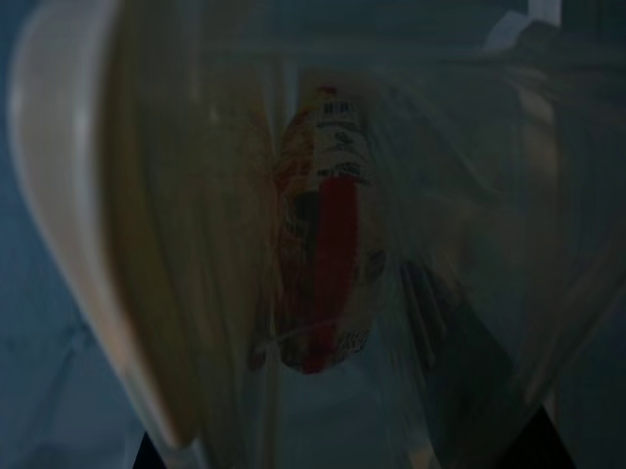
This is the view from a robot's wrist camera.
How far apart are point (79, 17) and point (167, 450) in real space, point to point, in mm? about 217 millimetres
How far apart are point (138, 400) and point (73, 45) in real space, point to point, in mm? about 192 millimetres
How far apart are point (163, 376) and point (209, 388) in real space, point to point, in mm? about 20 millimetres
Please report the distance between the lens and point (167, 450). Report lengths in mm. about 69 millimetres
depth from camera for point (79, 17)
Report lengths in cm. about 20.0 centimetres
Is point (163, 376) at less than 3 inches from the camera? no
